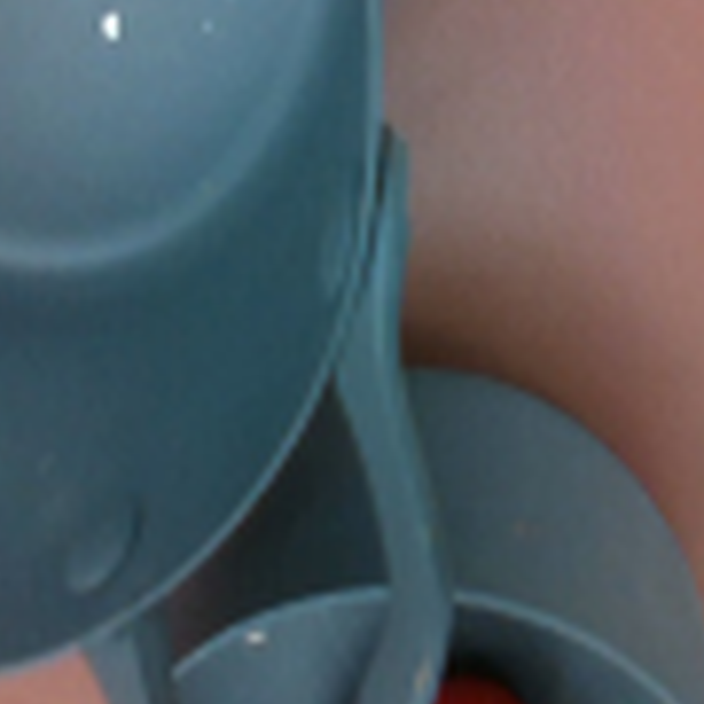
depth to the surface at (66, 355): 6.1in
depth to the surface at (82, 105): 6.4in
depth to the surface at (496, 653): 8.4in
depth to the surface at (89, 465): 5.7in
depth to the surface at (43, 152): 6.4in
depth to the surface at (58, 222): 6.5in
